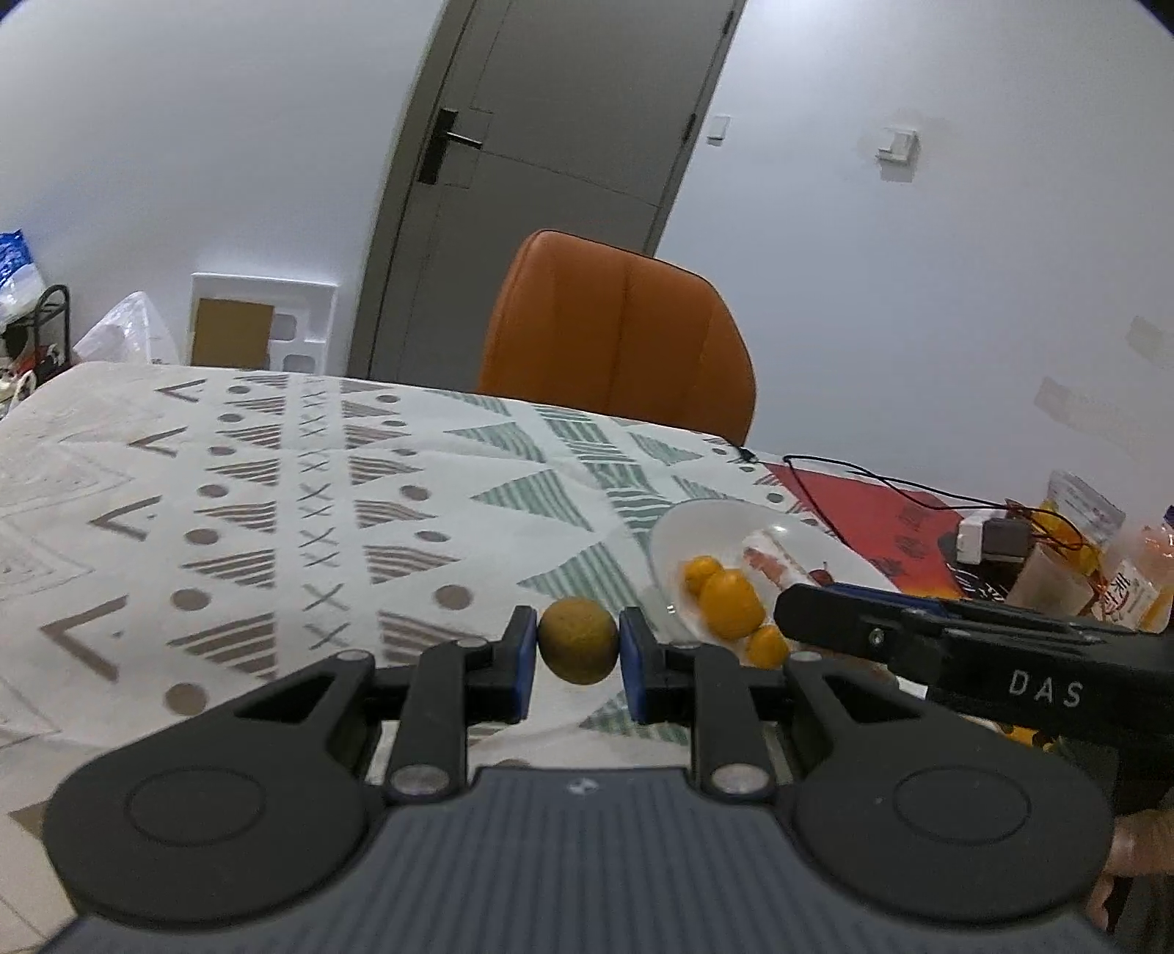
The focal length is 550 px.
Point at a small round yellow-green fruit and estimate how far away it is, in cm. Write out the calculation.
Location: (577, 630)
Edges: (578, 597), (578, 684)
Size in the image = 684 - 597 = 87 px
Physical size ~ 2.2 cm
Distance from the camera = focal length * physical size / size in the image = 550 * 2.2 / 87 = 13.9 cm
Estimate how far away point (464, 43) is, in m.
1.123
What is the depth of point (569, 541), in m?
0.332
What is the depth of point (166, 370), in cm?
34.9
